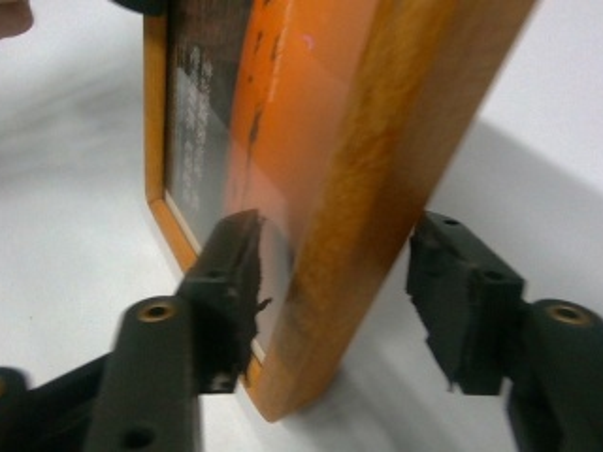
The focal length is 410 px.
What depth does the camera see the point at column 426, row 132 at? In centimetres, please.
6.5 centimetres or so.

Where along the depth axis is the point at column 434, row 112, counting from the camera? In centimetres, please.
6.3 centimetres or so.

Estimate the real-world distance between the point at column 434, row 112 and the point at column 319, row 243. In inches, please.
Best guess: 1.2 inches.

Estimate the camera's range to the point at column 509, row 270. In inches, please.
Maybe 2.9 inches.

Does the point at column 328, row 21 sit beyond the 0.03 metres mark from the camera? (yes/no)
yes

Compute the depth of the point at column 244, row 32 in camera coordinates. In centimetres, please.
The point at column 244, row 32 sits about 9.6 centimetres away.

